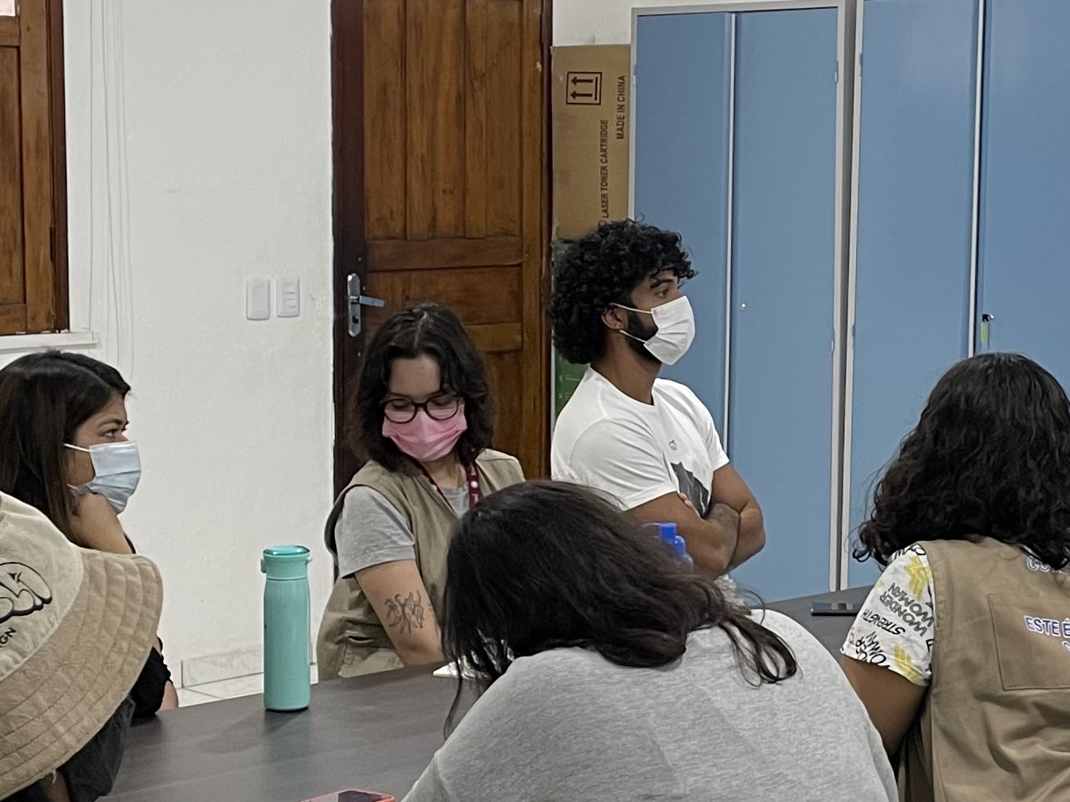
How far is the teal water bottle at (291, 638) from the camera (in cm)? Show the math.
Opposite edges: (287, 544), (288, 713)
Actual span ≈ 22.2 cm
Span in the image = √((288 − 287)² + (713 − 544)²) = 169 px
Focal length ≈ 2330 px
Distance = focal length × actual span / span in the image = 2330 × 22.2 / 169 = 306.1 cm
